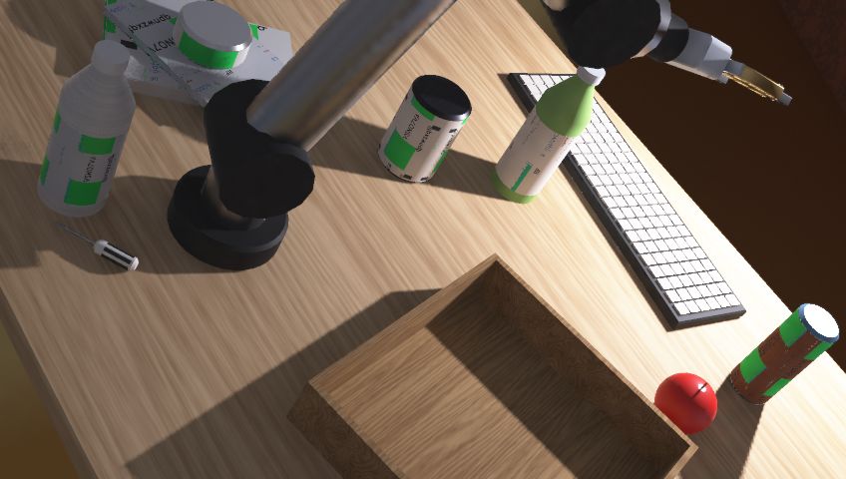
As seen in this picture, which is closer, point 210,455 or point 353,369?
point 210,455

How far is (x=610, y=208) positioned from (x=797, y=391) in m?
0.32

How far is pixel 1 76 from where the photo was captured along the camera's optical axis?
1081 mm

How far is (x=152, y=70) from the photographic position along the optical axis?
1.16 meters

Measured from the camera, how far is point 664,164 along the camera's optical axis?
333.2cm

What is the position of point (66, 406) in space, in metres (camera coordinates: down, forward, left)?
(0.137, 0.869, 0.293)

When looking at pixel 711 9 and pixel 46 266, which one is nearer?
pixel 46 266

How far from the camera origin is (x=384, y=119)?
1302 millimetres

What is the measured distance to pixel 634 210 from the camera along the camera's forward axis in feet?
4.49

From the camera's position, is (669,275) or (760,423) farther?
(669,275)

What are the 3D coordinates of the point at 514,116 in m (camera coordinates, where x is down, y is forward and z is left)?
(-0.166, 1.425, -0.123)

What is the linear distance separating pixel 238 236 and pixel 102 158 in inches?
5.87

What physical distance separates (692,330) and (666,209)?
0.631 ft

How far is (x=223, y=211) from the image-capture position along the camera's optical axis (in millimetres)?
1010

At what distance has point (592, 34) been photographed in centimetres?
93.4

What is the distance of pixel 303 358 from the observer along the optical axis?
3.296 ft

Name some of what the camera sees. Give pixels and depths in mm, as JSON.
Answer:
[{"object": "screwdriver", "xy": [109, 251], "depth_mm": 974}, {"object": "can", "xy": [212, 35], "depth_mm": 1166}]

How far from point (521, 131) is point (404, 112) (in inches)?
6.08
